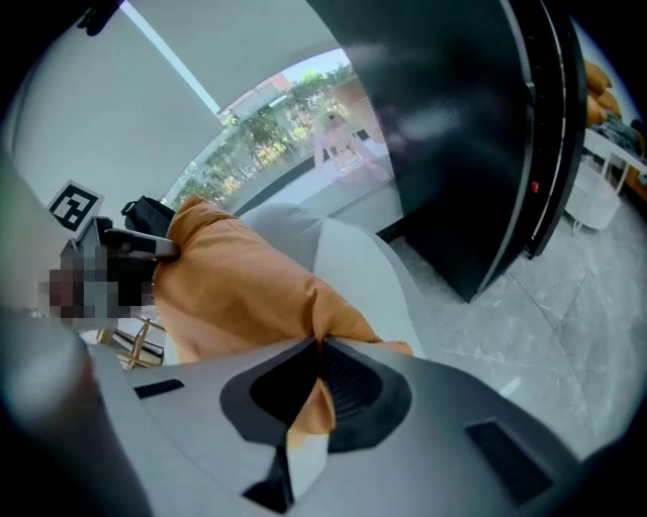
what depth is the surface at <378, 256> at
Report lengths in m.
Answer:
Approximately 0.250 m
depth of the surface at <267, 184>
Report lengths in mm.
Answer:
Approximately 640 mm
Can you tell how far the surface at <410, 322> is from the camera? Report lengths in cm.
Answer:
Approximately 21.7 cm
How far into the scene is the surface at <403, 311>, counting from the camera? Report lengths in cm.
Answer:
Approximately 22.4 cm
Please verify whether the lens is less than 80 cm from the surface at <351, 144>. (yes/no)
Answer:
Yes
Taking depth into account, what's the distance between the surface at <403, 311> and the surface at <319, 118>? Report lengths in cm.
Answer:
Approximately 50.9 cm
